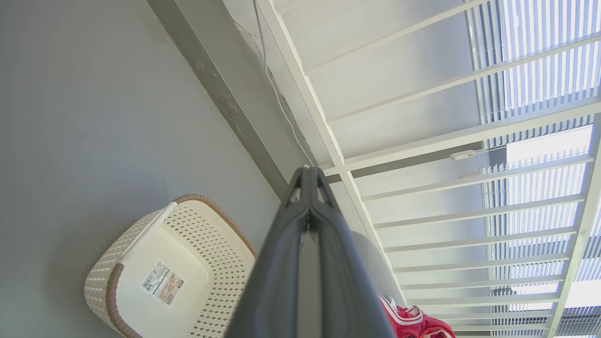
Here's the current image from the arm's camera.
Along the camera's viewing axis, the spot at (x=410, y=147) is 0.813 meters out.
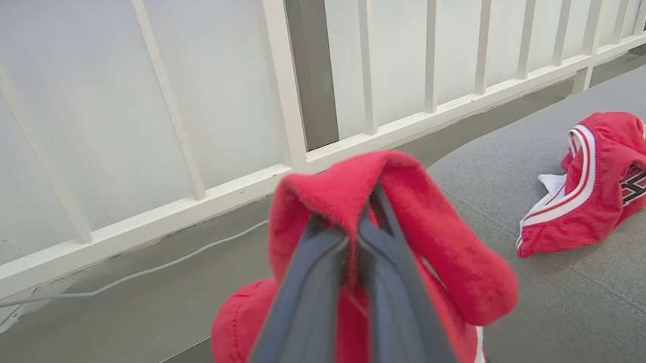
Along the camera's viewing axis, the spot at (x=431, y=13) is 0.802 meters out.
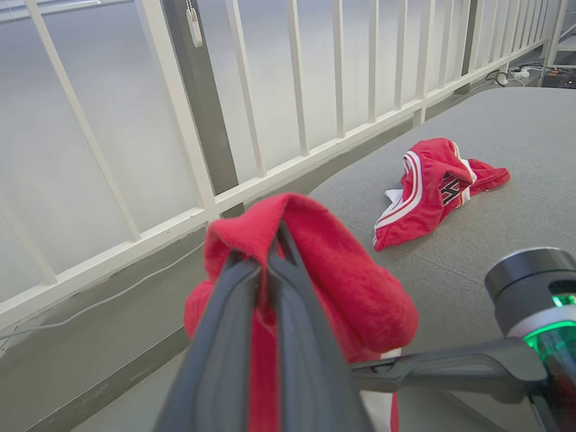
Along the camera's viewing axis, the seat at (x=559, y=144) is 0.632 meters out.
